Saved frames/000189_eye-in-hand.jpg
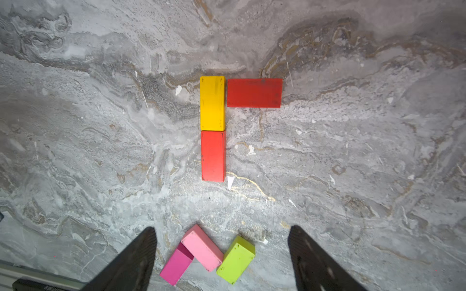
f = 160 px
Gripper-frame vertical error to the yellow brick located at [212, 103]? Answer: 4.1 cm up
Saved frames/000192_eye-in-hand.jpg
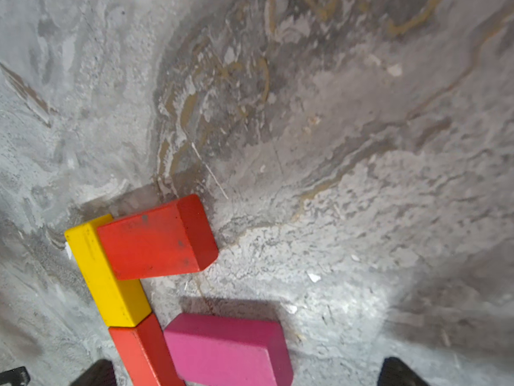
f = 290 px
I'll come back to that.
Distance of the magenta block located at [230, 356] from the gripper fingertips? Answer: About 3.7 cm
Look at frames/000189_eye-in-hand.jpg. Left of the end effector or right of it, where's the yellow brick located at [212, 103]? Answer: Left
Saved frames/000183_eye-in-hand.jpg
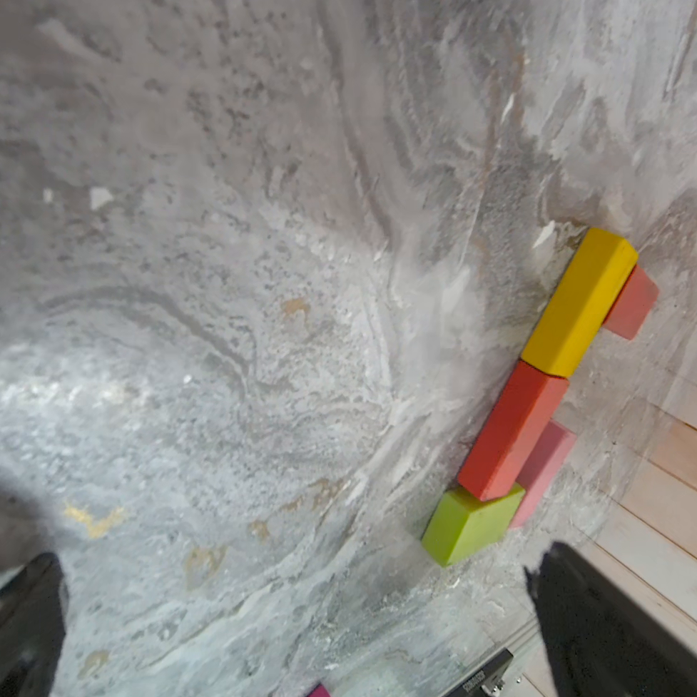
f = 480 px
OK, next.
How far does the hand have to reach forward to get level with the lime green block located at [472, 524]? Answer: About 8.9 cm
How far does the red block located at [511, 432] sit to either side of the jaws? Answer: 9.1 cm to the right
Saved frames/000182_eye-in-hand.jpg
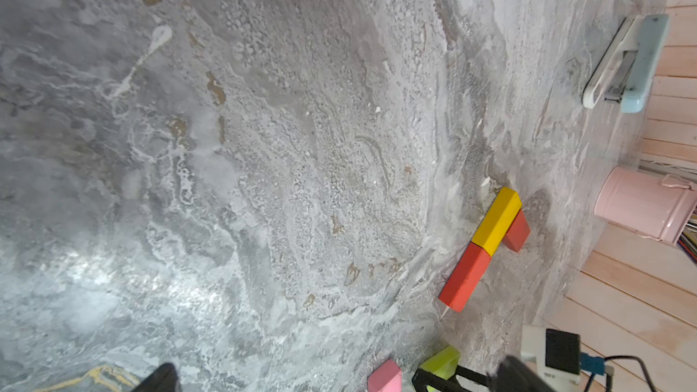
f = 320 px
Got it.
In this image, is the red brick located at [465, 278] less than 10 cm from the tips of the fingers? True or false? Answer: False
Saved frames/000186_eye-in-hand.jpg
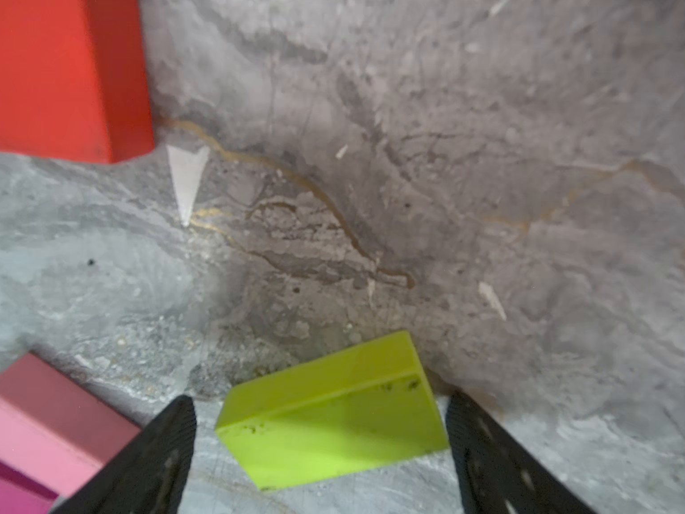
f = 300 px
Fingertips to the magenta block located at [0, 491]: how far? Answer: About 12.1 cm
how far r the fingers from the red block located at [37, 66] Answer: About 10.4 cm
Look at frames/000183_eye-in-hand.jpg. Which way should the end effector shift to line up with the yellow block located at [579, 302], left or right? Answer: Right
